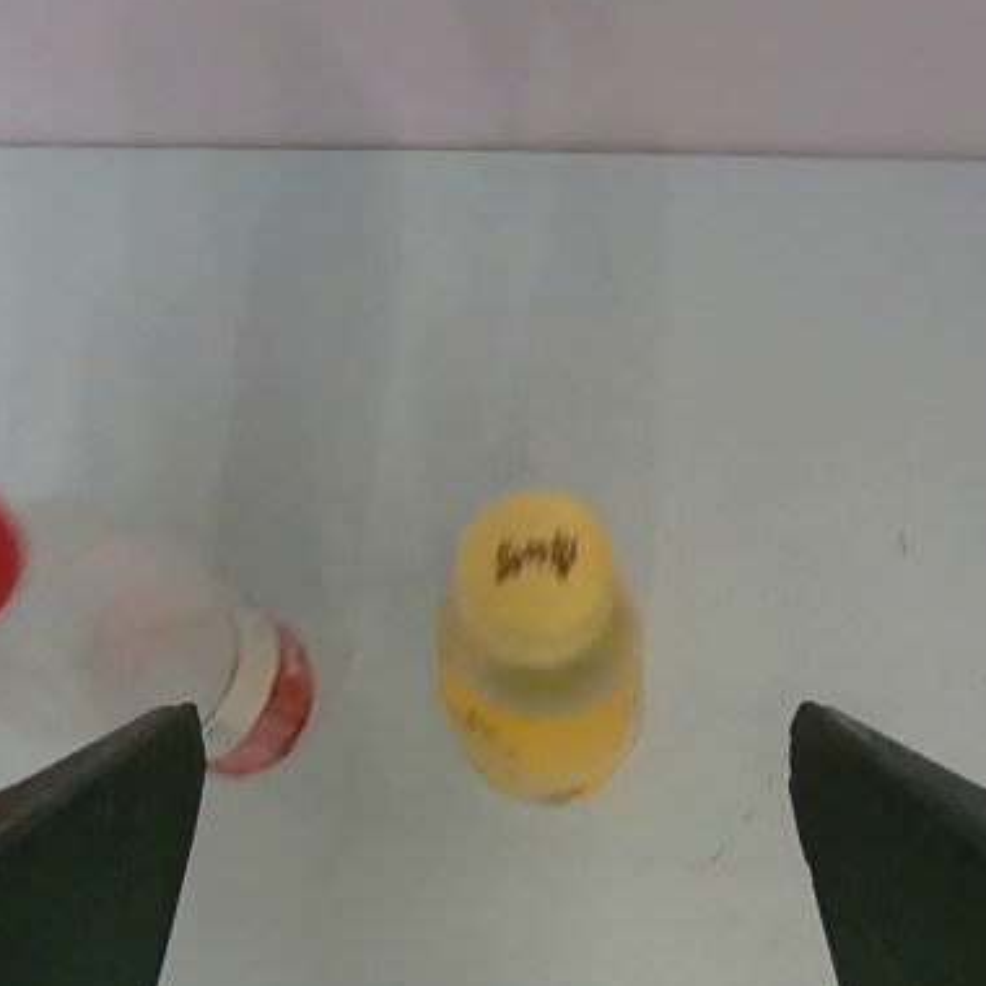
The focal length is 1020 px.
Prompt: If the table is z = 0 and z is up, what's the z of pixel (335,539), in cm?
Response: 0.0

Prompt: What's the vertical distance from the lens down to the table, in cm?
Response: 40.0

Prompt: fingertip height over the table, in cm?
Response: 25.1

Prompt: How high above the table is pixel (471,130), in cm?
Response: 1.5

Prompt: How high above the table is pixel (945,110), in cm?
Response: 3.2

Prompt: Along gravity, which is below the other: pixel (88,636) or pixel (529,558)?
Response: pixel (88,636)

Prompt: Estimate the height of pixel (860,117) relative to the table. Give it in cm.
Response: 2.6

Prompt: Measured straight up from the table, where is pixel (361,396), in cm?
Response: 0.0

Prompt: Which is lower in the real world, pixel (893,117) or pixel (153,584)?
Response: pixel (893,117)

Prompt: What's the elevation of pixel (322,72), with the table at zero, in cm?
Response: 5.0

